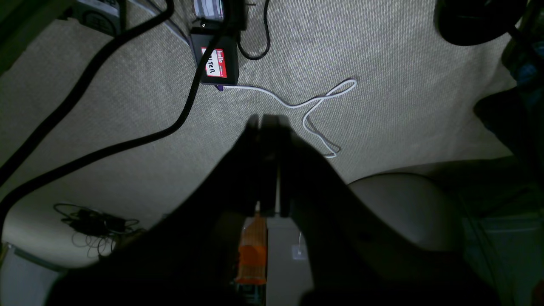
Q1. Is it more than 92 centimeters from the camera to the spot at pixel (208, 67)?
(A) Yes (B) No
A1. (B) No

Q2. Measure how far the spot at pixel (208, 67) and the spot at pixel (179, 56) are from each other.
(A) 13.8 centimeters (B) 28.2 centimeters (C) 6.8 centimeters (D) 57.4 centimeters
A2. (A) 13.8 centimeters

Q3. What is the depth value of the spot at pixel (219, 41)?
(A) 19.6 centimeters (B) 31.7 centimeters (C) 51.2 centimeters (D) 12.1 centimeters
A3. (C) 51.2 centimeters

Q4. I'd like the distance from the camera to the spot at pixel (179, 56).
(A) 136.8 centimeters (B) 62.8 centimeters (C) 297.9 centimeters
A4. (B) 62.8 centimeters

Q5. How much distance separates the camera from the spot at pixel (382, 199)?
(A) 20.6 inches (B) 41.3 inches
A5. (B) 41.3 inches

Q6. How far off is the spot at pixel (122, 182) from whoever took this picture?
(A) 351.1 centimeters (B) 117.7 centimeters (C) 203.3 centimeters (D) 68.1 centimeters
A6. (B) 117.7 centimeters

